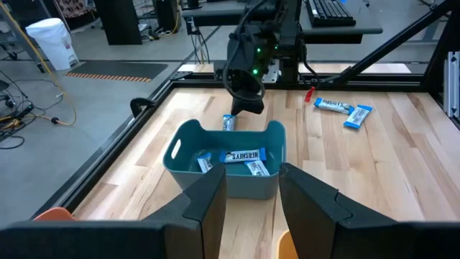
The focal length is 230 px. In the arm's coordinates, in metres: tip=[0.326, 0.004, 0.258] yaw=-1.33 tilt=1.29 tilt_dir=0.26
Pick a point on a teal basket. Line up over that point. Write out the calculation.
Teal basket: at (197, 140)
Spot straight below the gripper: below the image
Error right in the image ≈ -0.100 m
Error up in the image ≈ 0.305 m
Image right, in the arm's axes = (cos(yaw), sin(yaw)) = (cos(-1.33), sin(-1.33)) = (0.238, -0.971)
Image up, in the arm's axes = (-sin(yaw), cos(yaw)) = (0.971, 0.238)
Move = error right * image right + error up * image up = -0.100 * (0.238, -0.971) + 0.305 * (0.971, 0.238) = (0.272, 0.170) m
Goal = tip + move = (0.326, 0.004) + (0.272, 0.170) = (0.598, 0.174) m
Distance to move = sqrt(0.272^2 + 0.170^2) = 0.321 m
Lined up before the move (within 0.02 m)? 0.321 >= 0.02, so no
